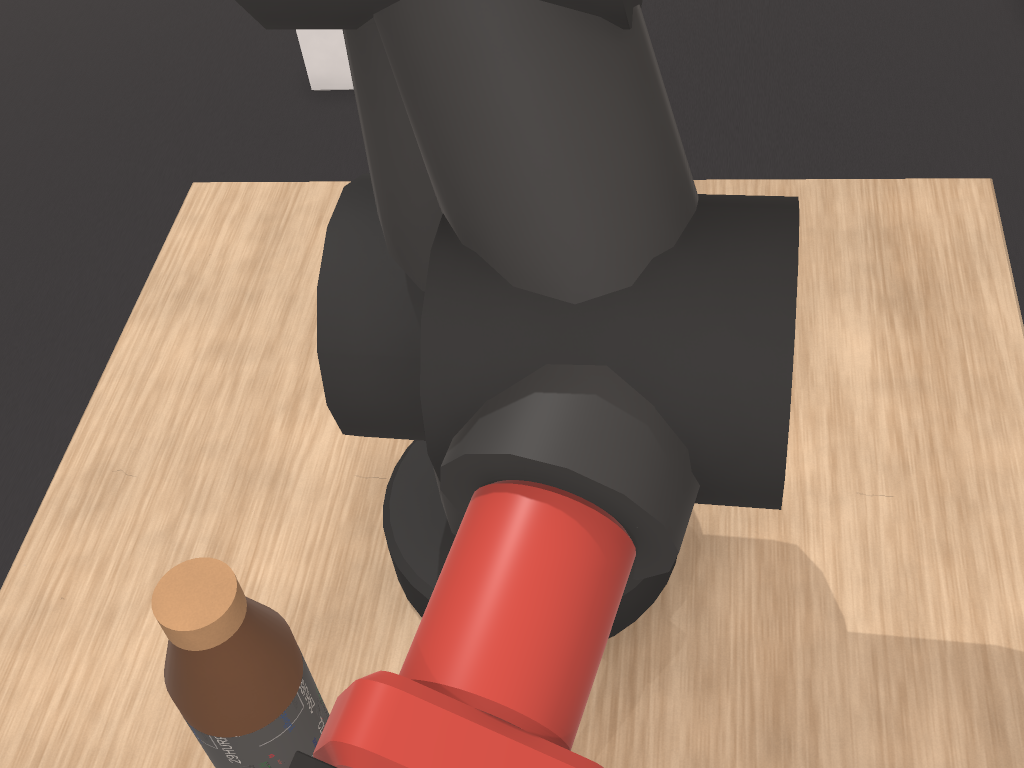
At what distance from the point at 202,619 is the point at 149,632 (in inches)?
7.45

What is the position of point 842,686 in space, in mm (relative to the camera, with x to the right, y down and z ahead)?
(144, 131, 531)

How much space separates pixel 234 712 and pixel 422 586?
128 mm

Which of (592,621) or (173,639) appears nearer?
(592,621)

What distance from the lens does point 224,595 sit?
422mm

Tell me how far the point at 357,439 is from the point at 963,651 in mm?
318

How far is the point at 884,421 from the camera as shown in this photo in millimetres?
627

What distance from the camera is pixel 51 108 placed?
6.658 ft

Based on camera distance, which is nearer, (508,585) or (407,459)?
(508,585)

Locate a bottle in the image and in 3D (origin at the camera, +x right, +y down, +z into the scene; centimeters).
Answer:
[235, 669], at (-9.8, 10.1, 43.3)

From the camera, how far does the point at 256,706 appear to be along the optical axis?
0.441 metres

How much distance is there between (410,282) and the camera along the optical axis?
44.3cm

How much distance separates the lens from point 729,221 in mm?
391

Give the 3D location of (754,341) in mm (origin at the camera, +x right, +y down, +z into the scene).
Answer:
(73, -13, 370)

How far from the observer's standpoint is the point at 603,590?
371 millimetres

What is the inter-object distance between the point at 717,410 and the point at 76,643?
1.196 ft

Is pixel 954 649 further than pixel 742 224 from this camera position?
Yes

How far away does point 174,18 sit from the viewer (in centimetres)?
218.7
